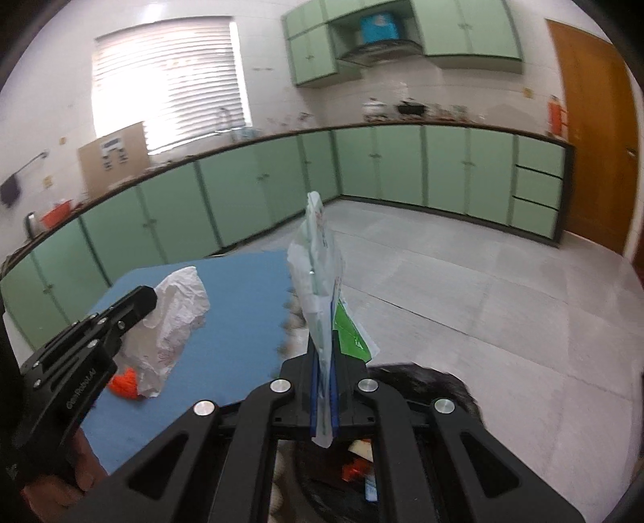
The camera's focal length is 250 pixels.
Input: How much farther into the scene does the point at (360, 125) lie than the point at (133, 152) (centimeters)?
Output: 74.9
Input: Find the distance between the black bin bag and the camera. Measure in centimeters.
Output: 42.4
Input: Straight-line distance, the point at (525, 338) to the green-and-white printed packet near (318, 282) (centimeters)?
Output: 110.4
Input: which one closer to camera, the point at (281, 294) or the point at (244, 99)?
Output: point at (281, 294)
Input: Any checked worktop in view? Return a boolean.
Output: false
